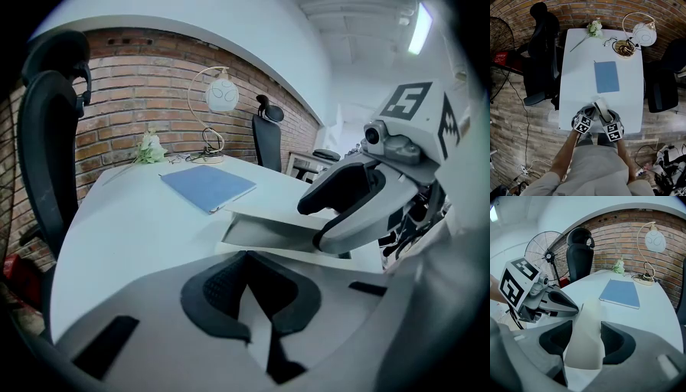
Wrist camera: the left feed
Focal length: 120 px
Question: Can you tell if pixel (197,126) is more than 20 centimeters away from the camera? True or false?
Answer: True

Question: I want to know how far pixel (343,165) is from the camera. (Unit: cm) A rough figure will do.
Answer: 11 centimeters

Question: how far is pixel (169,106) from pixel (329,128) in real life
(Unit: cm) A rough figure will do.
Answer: 312 centimeters

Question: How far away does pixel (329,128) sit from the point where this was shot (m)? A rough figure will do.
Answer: 2.18 meters

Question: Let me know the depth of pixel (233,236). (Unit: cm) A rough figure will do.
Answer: 14 centimeters

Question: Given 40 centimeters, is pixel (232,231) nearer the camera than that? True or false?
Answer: True

